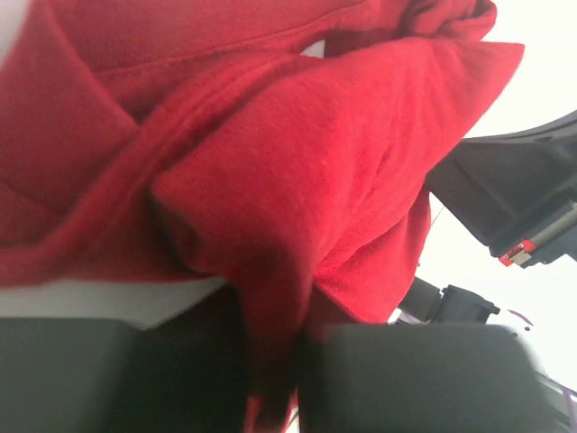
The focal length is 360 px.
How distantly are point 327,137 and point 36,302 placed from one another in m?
0.085

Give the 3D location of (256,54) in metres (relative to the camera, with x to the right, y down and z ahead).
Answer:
(-0.011, -0.053, 0.114)

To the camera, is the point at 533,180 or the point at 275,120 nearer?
the point at 275,120

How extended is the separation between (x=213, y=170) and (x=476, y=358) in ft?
0.248

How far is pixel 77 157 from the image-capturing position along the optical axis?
0.270 ft

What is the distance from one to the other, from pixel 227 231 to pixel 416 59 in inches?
4.44

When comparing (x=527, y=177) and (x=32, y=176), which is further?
(x=527, y=177)

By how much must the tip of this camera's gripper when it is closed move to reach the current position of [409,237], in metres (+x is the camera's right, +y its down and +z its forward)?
(0.085, -0.005, 0.087)

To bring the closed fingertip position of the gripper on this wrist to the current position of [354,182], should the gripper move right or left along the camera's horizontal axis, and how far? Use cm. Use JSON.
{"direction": "right", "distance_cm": 2.9}

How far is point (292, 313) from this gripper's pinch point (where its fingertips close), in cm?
5.5

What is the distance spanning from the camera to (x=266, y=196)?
9.4cm

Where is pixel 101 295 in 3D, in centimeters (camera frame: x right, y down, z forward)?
(-5.0, 2.0, 9.1)

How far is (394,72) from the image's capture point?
0.134 m

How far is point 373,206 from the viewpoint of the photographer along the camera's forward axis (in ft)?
0.529

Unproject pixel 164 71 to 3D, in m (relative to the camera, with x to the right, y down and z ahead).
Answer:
(-0.035, -0.040, 0.096)

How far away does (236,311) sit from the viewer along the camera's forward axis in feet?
0.292

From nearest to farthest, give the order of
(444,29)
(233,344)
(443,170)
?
(233,344)
(444,29)
(443,170)

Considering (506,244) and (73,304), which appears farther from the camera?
(506,244)

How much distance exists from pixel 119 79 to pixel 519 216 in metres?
0.221

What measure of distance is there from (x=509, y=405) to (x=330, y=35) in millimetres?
145

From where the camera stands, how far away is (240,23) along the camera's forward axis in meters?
0.109

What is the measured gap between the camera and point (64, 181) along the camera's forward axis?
0.082 meters

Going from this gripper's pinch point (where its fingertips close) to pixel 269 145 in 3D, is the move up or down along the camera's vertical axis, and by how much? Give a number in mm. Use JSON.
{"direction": "up", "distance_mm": 37}

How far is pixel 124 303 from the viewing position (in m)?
0.096

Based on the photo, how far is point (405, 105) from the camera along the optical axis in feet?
0.470

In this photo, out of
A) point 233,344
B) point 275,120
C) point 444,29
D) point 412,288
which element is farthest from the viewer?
point 412,288

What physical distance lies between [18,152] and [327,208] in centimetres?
7.8
